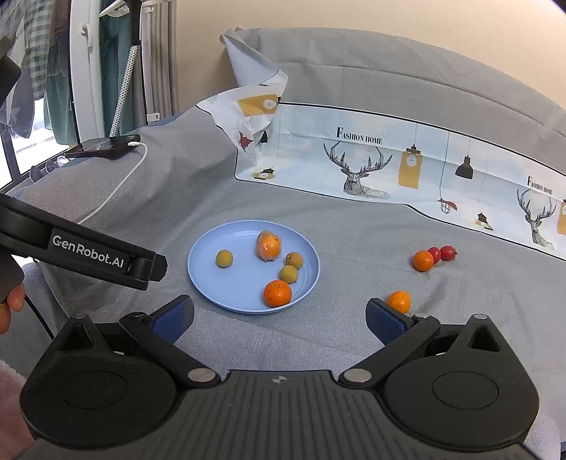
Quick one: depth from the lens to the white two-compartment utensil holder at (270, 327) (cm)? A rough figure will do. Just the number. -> Not in the image.
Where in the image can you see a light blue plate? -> (204, 269)
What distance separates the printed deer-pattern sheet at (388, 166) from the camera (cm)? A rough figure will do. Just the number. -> 66
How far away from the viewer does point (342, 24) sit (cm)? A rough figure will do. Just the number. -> 62
